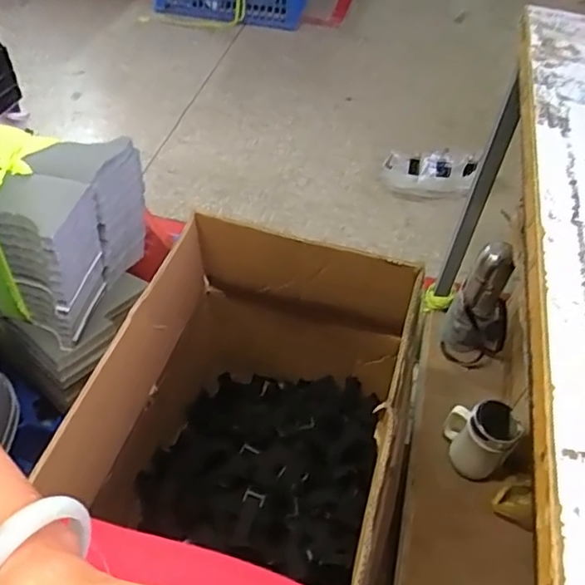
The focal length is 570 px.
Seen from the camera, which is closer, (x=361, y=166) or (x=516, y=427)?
(x=516, y=427)

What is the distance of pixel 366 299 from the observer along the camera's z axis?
866 mm

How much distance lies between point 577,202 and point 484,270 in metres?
0.460

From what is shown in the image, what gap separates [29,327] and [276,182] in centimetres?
95.6

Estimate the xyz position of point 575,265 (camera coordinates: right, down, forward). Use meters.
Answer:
(0.226, -0.022, 0.459)

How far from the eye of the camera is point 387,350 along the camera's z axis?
954 mm

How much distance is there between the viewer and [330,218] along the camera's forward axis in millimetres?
1612

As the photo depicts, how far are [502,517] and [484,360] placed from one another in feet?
0.992

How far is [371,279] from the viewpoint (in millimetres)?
824

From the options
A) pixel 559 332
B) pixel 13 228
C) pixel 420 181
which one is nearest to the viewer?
pixel 559 332

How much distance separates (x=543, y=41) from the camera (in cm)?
74.0

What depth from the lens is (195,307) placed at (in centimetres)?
101.4

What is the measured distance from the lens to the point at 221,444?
955 millimetres

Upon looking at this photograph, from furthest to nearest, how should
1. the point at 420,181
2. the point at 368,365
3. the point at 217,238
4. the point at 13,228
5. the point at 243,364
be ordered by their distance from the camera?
the point at 420,181
the point at 243,364
the point at 368,365
the point at 217,238
the point at 13,228

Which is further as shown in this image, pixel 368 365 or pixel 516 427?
pixel 368 365

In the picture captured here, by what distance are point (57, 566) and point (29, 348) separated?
699mm

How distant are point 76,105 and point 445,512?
1550mm

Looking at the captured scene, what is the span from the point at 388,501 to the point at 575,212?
45.0 centimetres

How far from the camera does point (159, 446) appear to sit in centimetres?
103.2

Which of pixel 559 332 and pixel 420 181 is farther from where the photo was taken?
pixel 420 181

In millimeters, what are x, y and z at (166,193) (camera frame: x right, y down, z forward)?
(-356, -281, 1626)

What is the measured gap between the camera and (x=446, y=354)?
110.4 cm

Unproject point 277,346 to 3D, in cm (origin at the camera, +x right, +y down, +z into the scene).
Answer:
(-2.6, 9.7, 103.9)
